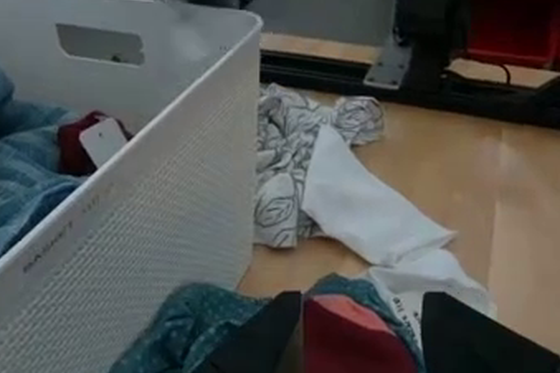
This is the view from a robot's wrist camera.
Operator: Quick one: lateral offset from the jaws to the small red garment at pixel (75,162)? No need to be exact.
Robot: Left by 17 centimeters.
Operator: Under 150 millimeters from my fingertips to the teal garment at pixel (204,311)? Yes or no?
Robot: No.
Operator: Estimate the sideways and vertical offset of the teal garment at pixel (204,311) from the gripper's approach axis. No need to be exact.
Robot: Left by 8 centimeters, down by 11 centimeters.
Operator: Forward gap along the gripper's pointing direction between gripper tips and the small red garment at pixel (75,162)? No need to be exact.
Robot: Roughly 24 centimeters.
